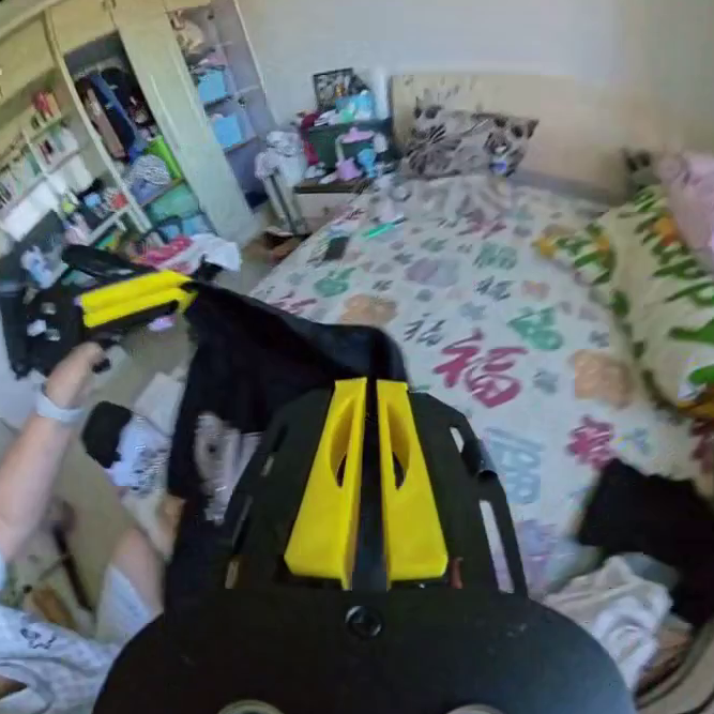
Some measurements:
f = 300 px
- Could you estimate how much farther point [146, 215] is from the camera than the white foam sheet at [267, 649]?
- No white foam sheet visible
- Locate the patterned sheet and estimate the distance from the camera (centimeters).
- [498, 319], 78.0 cm
